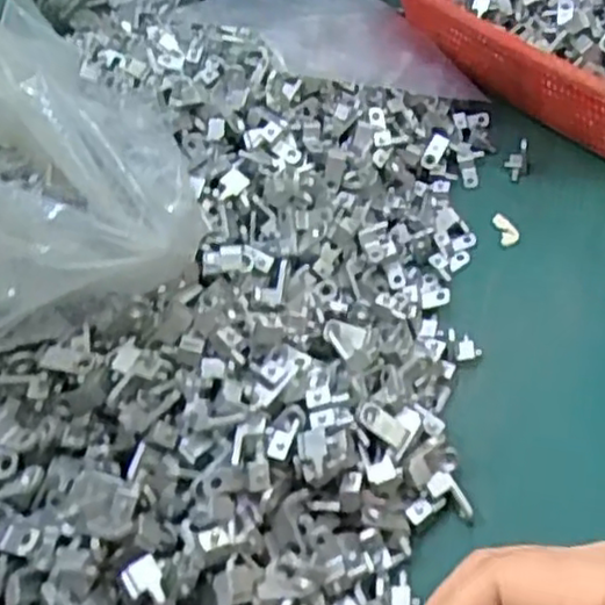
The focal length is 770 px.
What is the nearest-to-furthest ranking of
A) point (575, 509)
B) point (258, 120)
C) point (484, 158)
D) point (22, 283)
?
point (22, 283)
point (575, 509)
point (258, 120)
point (484, 158)

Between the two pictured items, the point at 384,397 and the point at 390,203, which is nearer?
the point at 384,397

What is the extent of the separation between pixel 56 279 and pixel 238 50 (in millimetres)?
191

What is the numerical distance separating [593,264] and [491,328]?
0.065m

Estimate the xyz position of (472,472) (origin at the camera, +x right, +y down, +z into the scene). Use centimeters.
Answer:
(7.5, 7.3, 34.9)

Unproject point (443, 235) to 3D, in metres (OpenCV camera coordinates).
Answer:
(0.077, -0.037, 0.421)

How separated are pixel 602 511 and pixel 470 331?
0.104 m

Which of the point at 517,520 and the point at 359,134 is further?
the point at 359,134

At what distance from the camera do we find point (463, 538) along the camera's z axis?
0.333m

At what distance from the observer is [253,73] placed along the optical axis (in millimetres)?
419

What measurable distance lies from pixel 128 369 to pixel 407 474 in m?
0.121

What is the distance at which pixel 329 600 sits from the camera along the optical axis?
0.315 m

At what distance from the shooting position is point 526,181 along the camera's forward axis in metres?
0.441

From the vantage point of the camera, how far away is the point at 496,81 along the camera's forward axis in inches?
18.32

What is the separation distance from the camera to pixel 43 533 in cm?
32.1

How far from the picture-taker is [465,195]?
0.444 metres

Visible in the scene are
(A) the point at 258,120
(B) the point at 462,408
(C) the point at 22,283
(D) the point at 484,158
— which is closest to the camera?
(C) the point at 22,283

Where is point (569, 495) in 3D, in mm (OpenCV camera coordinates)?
(115, 82, 336)

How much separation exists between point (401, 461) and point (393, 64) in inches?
10.39

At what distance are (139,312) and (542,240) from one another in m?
0.211

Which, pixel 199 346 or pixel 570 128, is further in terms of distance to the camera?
pixel 570 128

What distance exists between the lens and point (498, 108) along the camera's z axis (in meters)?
0.477

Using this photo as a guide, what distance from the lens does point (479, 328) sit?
390 millimetres
